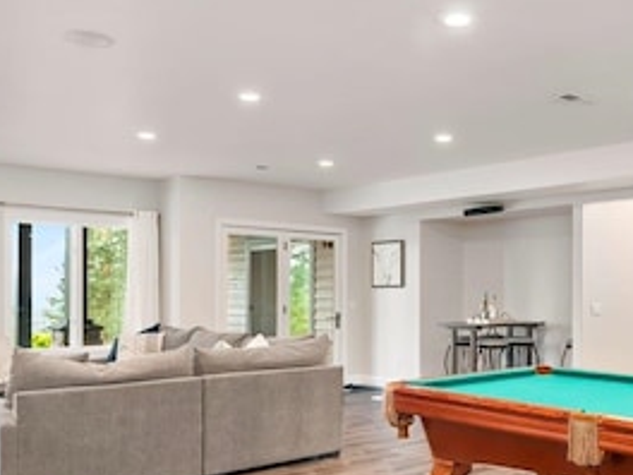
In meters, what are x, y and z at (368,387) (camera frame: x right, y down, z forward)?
(0.73, 2.03, 9.73)

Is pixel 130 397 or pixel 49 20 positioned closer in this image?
pixel 49 20

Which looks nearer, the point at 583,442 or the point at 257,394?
the point at 583,442

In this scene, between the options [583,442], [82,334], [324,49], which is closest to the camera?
[583,442]

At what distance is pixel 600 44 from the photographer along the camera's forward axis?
3761 millimetres

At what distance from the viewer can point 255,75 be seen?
15.3ft

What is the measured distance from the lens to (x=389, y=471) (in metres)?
5.04

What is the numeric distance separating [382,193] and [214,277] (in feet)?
7.17

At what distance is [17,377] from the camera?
4465mm

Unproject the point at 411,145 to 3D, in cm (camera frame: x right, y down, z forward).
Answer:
(88, -82, 656)

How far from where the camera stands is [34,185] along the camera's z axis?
330 inches

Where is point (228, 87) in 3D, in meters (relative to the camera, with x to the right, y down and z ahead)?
(-0.53, -0.96, 4.97)

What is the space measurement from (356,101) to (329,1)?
1769 millimetres

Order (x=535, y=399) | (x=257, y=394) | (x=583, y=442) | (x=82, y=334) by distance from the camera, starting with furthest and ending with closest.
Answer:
(x=82, y=334) → (x=257, y=394) → (x=535, y=399) → (x=583, y=442)

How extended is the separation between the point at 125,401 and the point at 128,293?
4207mm

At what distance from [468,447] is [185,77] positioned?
2.85m

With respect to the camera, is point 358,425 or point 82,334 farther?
point 82,334

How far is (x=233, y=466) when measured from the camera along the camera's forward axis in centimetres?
508

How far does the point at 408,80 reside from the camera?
4592 mm

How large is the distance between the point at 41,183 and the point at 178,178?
1.39 meters

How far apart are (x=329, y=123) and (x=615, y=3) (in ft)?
9.47

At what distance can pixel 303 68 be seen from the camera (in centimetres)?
445

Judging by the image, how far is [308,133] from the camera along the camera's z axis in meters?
6.20
